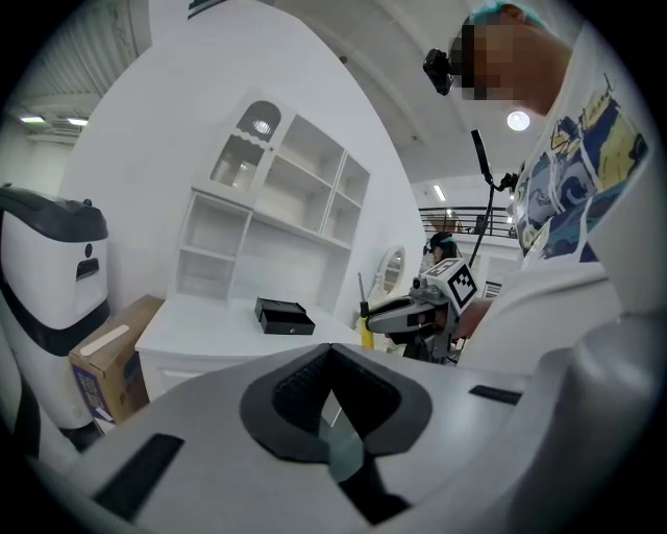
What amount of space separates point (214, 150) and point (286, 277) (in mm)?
847

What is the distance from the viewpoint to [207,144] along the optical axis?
0.48m

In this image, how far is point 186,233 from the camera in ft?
1.77

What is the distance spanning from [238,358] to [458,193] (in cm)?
603.1

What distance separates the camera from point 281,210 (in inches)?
38.42

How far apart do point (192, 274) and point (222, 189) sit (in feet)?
1.69

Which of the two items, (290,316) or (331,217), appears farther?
(331,217)

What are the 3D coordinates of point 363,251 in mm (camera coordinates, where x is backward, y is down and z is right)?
(-1499, -151, 307)

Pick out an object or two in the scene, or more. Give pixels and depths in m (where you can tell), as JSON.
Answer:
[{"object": "screwdriver", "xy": [363, 325]}, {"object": "box", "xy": [283, 314], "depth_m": 0.744}]

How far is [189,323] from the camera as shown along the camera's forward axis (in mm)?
435

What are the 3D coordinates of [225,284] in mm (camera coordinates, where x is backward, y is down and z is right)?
(-839, 101, -634)

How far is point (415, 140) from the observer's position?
3.65 metres

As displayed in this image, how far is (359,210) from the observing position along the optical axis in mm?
1105

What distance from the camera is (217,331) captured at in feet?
1.56

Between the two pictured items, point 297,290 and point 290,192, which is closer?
point 290,192

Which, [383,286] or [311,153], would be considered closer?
[311,153]

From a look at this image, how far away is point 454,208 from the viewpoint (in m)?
3.56

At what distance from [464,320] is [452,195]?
5.72 meters
